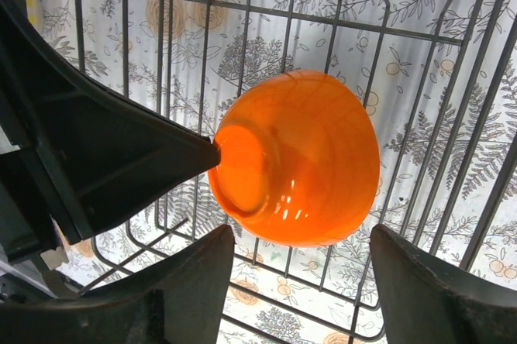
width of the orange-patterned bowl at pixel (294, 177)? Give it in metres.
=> To grasp the orange-patterned bowl at pixel (294, 177), the gripper must open about 0.095m.
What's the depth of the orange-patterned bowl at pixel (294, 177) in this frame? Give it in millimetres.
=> The estimated depth of the orange-patterned bowl at pixel (294, 177) from the camera is 175mm.
